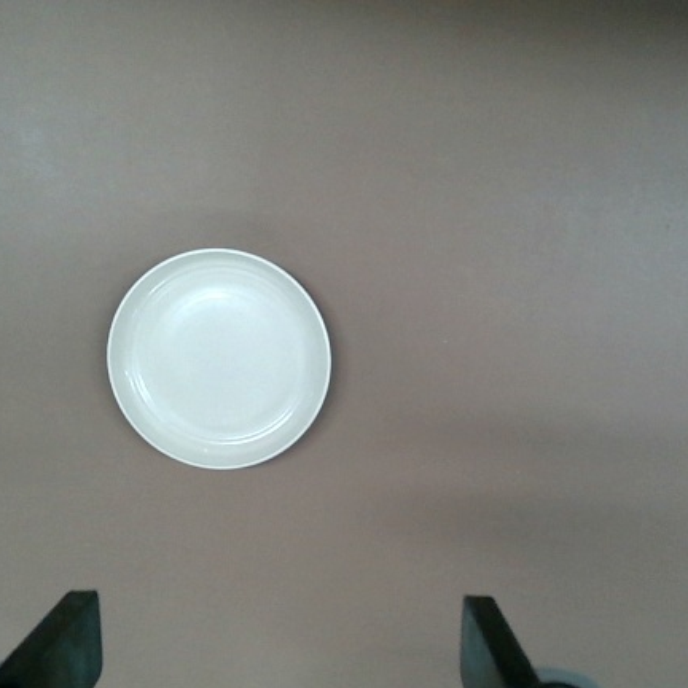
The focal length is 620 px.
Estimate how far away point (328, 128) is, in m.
0.540
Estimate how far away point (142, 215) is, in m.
0.550
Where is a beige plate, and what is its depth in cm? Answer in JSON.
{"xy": [218, 359], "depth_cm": 56.9}
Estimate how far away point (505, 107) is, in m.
0.539
